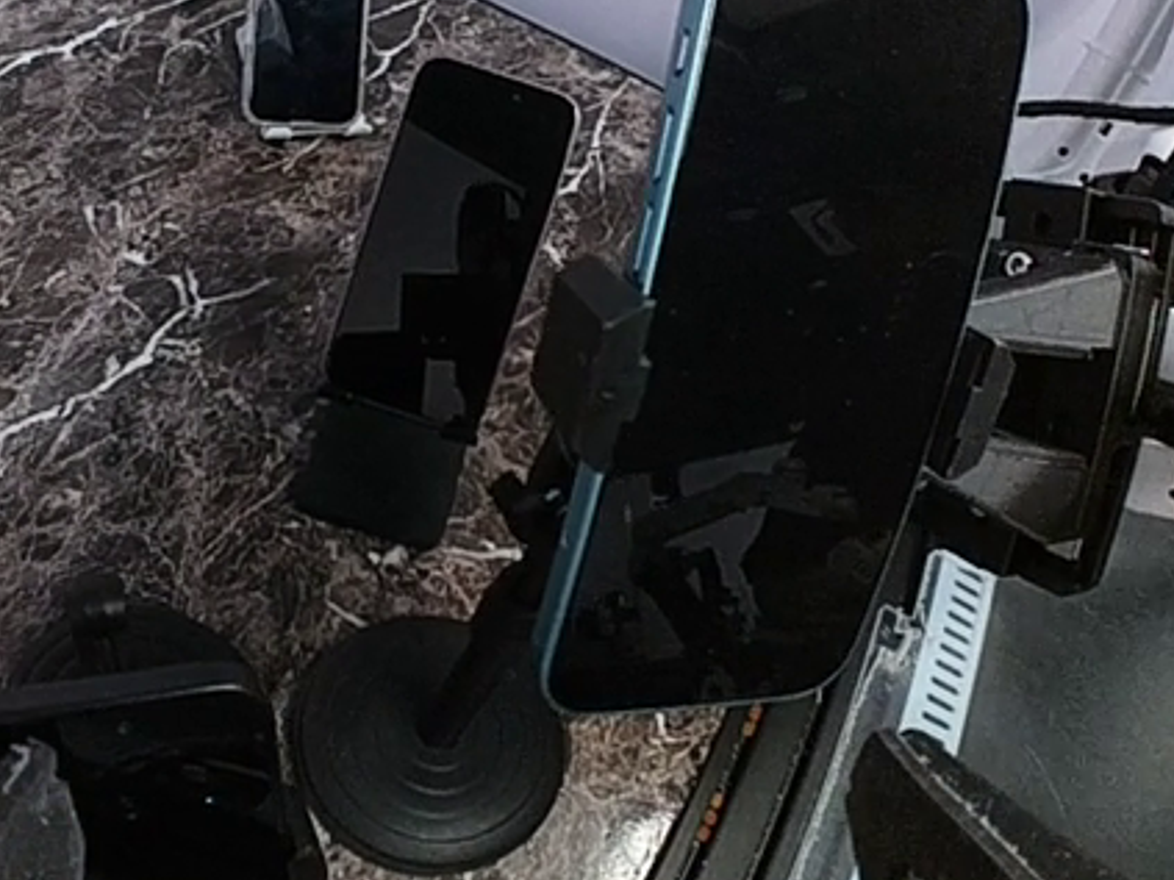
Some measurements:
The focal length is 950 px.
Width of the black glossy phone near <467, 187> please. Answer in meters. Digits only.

0.068

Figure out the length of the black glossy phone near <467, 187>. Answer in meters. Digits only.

0.208

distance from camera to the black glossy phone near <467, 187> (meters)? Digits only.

0.383

